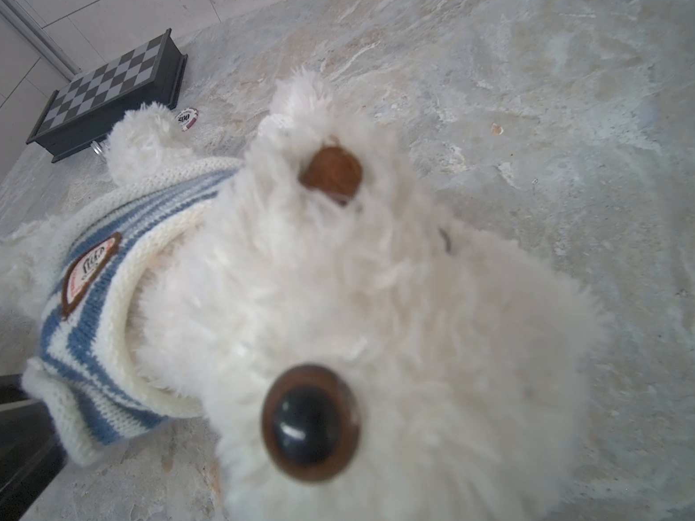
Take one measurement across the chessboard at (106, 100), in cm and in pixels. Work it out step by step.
True size ≈ 26.5 cm
Edges: (27, 140), (186, 61)
Size in pixels = √((186 - 27)² + (140 - 61)²) = 178 px
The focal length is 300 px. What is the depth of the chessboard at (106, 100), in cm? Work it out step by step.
Distance from the camera = focal length · true size / size in pixels = 300 · 26.5 / 178 = 44.7 cm
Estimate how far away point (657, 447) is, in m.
0.137
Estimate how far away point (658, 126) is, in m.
0.193
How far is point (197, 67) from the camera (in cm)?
45.2
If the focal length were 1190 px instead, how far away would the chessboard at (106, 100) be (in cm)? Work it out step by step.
Distance from the camera = focal length · true size / size in pixels = 1190 · 26.5 / 178 = 177.2 cm
